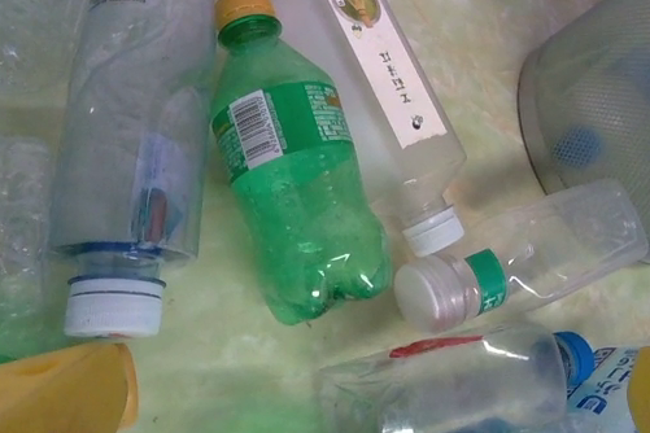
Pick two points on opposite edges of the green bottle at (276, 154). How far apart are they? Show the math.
Real span ≈ 5.7 cm
Edge pixels: (228, 169), (350, 132)
Span in the image = √((350 - 228)² + (169 - 132)²) = 127 px
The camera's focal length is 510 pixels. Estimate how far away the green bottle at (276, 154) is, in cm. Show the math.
Distance = focal length · real span / span in the image = 510 · 5.7 / 127 = 22.9 cm
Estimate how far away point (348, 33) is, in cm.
25.4
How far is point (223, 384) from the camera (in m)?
0.224
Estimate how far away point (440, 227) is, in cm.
26.6
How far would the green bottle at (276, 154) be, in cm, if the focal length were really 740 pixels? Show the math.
Distance = focal length · real span / span in the image = 740 · 5.7 / 127 = 33.2 cm
